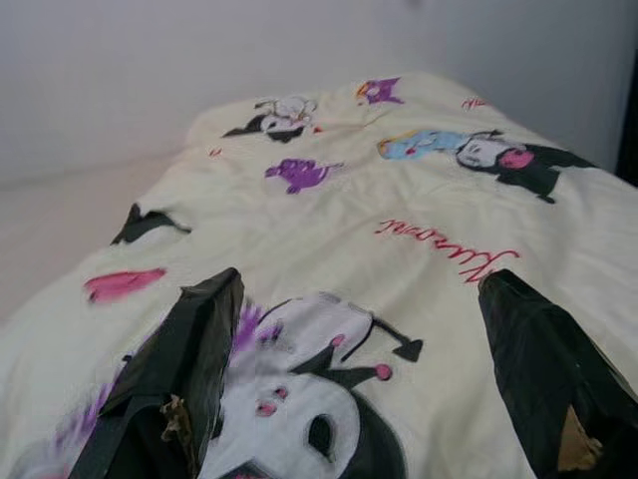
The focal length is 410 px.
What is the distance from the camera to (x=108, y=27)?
869 millimetres

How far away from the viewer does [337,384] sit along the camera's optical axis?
249 mm

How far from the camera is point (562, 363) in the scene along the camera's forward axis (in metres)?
0.07

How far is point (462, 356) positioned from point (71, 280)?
36.3 centimetres

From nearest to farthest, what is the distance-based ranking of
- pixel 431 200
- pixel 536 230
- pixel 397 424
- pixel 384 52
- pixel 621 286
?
1. pixel 397 424
2. pixel 621 286
3. pixel 536 230
4. pixel 431 200
5. pixel 384 52

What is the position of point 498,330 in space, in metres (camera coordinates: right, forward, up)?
(0.043, 0.095, -0.022)

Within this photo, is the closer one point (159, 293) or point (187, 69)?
point (159, 293)

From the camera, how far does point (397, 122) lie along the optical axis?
2.376 feet

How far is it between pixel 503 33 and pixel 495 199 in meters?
0.65

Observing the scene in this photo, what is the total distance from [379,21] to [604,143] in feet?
2.10

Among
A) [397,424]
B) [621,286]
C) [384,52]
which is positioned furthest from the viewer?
[384,52]

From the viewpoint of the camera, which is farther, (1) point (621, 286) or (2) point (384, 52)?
(2) point (384, 52)

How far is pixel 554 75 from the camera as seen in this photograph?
92.0cm

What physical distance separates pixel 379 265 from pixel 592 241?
0.597ft

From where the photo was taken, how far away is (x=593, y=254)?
0.33 metres

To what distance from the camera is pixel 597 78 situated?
923mm

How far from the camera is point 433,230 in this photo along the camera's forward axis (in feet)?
1.27

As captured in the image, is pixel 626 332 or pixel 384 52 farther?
pixel 384 52

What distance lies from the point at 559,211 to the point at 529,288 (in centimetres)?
34.7

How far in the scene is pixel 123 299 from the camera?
1.150 feet

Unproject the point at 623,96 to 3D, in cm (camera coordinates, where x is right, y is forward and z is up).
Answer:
(71.6, 94.0, 32.7)

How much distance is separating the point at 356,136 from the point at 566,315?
25.15 inches

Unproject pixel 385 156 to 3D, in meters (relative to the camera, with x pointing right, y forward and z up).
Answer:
(0.096, 0.585, 0.115)
